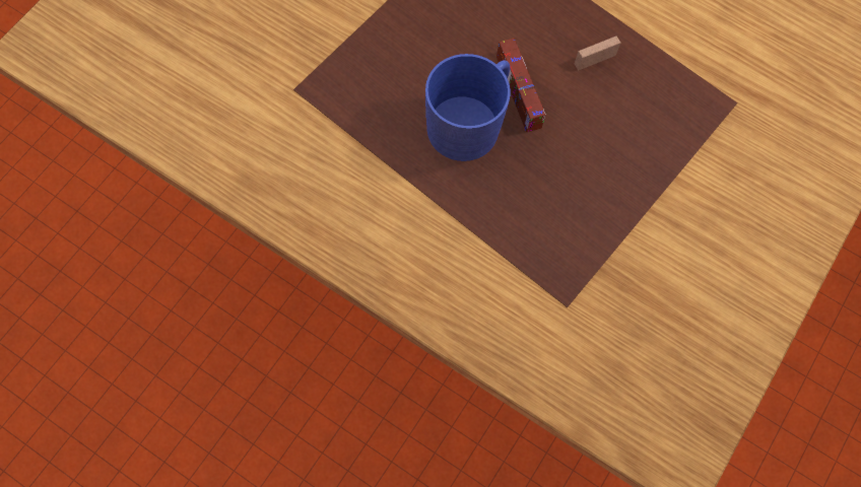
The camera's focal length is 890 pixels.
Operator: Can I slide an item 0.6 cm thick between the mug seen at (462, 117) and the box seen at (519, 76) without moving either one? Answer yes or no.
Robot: Yes.
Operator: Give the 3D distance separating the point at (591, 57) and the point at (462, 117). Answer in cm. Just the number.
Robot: 18.0
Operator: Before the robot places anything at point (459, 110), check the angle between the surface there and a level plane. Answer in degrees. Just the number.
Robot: 0
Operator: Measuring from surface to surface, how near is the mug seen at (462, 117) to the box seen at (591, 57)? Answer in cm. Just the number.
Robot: 10.0
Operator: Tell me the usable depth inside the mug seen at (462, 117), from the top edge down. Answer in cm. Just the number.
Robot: 8.7
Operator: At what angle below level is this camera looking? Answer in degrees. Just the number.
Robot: 69
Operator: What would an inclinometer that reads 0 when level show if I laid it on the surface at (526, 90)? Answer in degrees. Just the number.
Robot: 1
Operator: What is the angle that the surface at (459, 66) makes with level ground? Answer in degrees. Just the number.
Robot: 88
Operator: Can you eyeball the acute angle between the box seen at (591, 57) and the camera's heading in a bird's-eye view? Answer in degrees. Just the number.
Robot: 61
